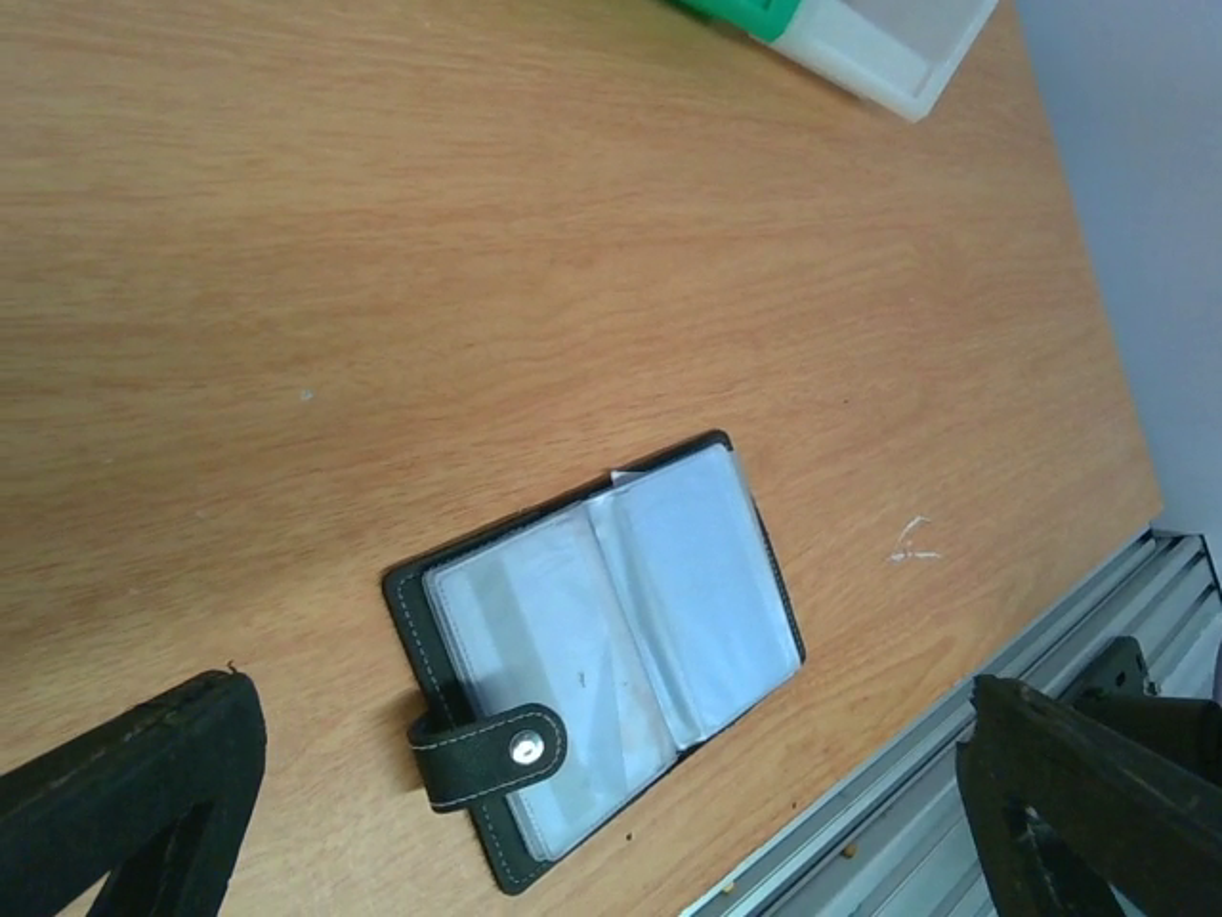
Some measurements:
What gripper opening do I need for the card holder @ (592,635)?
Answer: about 3.9 inches
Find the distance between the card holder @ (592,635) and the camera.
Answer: about 9.7 inches
